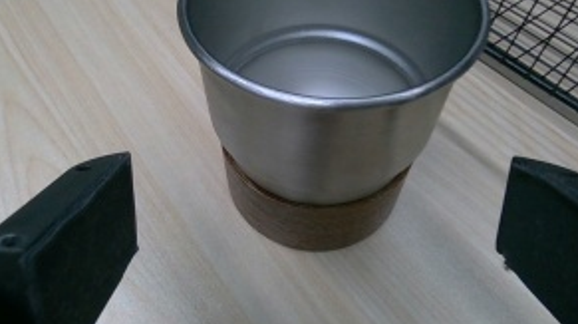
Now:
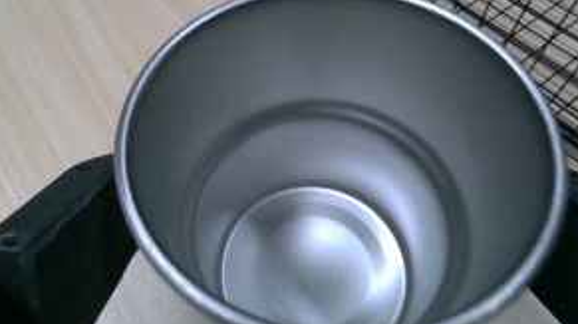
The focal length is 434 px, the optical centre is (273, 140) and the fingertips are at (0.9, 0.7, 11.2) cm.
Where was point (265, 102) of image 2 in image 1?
[277, 23]
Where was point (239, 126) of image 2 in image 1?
[256, 41]
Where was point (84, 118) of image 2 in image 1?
[119, 63]
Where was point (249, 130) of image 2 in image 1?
[265, 48]
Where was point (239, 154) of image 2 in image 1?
[256, 62]
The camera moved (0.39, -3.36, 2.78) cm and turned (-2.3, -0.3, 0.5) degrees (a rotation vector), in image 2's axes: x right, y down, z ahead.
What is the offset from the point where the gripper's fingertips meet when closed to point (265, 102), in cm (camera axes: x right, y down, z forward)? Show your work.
In image 1: (277, 23)
Lens distortion: small
Corrected for the turn = (277, 23) rotated by (2.3, 0.3, -0.5) degrees = (278, 4)
Disparity in y = 4 - 102 = -98 px
Pixels from centre = 4 - 140 = -136 px
Depth = (focal length × move down - pixels from centre × move ahead) / disparity = (434 × (-3.36) - (-136) × 2.78) / (-98) = (-1458.24 - (-378.08)) / (-98) = -1080.16 / (-98) = 11.0 cm
Right of the camera = (x - centre x) × depth / focal length = (265 - 273) × 11.0 / 434 = -0.2 cm
Down from the camera = (y - centre y) × depth / focal length = (102 - 140) × 11.0 / 434 = -1.0 cm
From the fingertips = (right, down, depth) - fingertips = (-0.2, -1.0, 11.0) - (0.9, 0.7, 11.2) = (-1.1, -1.7, -0.2) cm
If I closed now, would that point be between the fingertips? maybe
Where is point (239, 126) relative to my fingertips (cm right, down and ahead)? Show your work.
In image 1: (256, 41)
Lens distortion: small
Corrected for the turn = (256, 41) rotated by (2.3, 0.3, -0.5) degrees = (257, 23)
Disparity in y = 23 - 126 = -103 px
Pixels from centre = 23 - 140 = -117 px
Depth = (focal length × move down - pixels from centre × move ahead) / disparity = (434 × (-3.36) - (-117) × 2.78) / (-103) = (-1458.24 - (-325.26)) / (-103) = -1132.98 / (-103) = 11.0 cm
Right of the camera = (x - centre x) × depth / focal length = (239 - 273) × 11.0 / 434 = -0.9 cm
Down from the camera = (y - centre y) × depth / focal length = (126 - 140) × 11.0 / 434 = -0.4 cm
From the fingertips = (right, down, depth) - fingertips = (-0.9, -0.4, 11.0) - (0.9, 0.7, 11.2) = (-1.8, -1.1, -0.2) cm
If I closed now, would that point be between the fingertips? maybe
